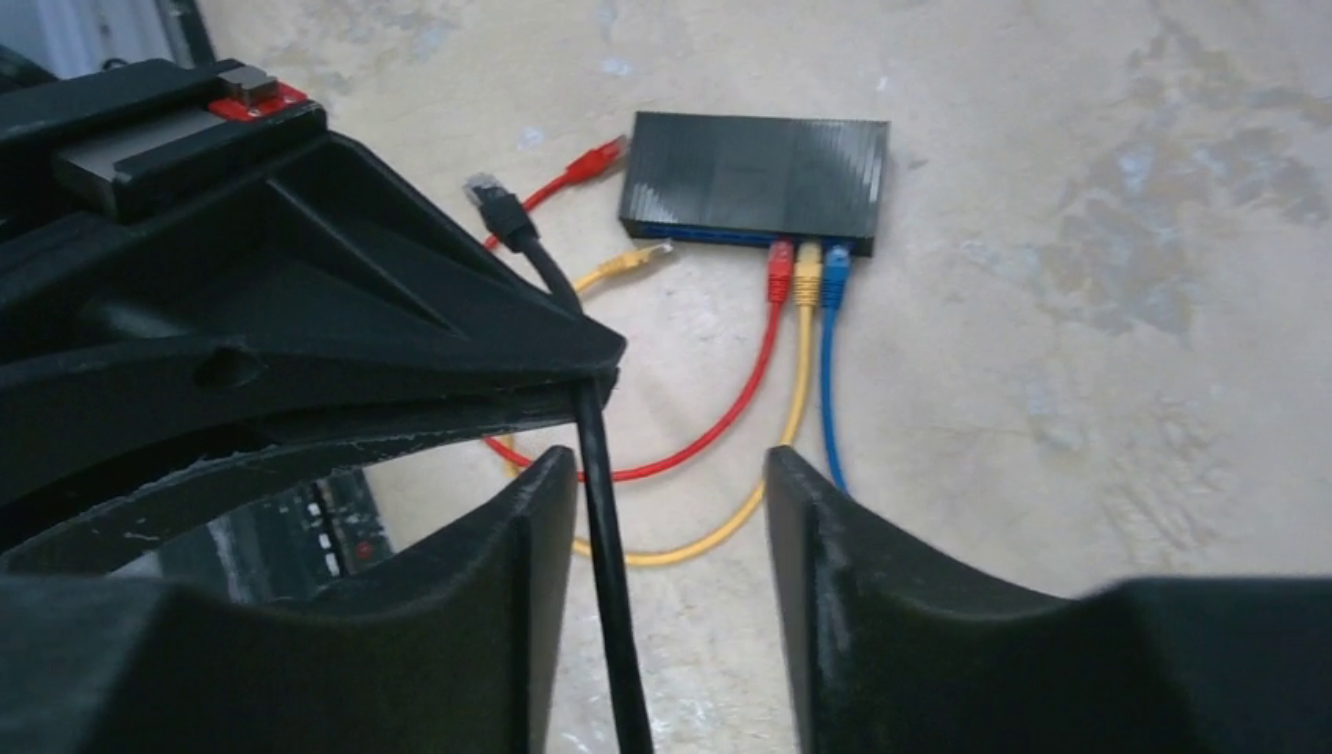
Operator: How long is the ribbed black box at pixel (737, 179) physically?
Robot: approx. 13.7 centimeters
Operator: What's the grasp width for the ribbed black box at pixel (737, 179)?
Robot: approx. 6.8 centimeters
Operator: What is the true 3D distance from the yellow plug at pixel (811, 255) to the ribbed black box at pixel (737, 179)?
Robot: approx. 5.7 centimeters
